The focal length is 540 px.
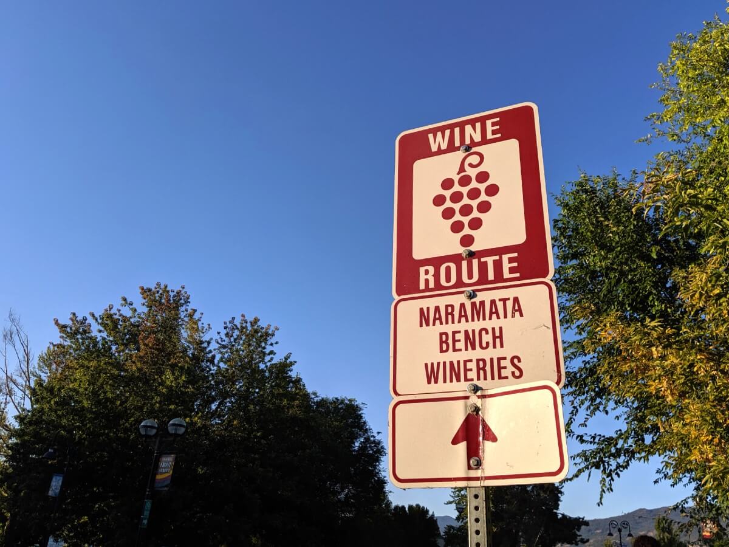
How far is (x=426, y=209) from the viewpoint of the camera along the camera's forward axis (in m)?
2.82

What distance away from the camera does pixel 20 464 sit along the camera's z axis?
23609mm

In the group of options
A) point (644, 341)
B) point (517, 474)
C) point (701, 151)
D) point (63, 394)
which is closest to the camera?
point (517, 474)

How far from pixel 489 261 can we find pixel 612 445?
13651 mm

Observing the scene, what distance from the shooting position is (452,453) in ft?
7.09

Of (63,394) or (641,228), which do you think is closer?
(641,228)

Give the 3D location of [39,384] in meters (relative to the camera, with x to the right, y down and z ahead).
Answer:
(-16.16, 5.52, 27.11)

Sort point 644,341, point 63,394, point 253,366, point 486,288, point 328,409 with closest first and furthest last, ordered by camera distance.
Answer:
1. point 486,288
2. point 644,341
3. point 63,394
4. point 253,366
5. point 328,409

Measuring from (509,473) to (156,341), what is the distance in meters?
31.7

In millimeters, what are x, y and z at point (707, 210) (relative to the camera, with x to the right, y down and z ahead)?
(6235, -1143, 9906)

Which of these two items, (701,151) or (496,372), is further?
(701,151)

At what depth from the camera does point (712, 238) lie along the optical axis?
9.23 meters

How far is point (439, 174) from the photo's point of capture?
9.46 feet

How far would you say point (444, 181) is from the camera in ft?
9.33

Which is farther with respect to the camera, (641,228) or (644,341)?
(641,228)

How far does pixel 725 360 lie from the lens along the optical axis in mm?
9680

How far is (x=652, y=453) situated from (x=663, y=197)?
20.1 feet

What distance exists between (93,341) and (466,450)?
116ft

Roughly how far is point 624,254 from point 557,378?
13728 millimetres

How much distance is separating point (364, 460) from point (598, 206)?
36908 mm

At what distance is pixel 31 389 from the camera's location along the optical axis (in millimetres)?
26719

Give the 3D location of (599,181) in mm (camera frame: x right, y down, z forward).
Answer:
(6879, -2690, 15922)

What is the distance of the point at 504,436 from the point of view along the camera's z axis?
208 cm
